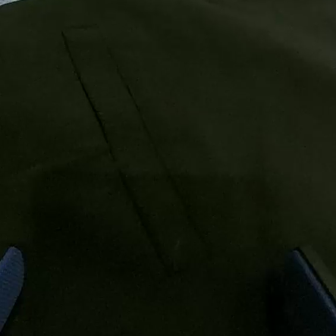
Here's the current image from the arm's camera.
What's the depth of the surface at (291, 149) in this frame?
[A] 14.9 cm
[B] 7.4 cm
[A]
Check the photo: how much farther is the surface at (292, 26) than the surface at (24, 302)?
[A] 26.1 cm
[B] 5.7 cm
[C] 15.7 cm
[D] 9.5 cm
[D]
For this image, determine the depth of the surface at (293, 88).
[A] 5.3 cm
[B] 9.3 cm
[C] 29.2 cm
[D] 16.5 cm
[D]
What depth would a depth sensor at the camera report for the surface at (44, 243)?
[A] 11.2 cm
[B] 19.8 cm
[A]
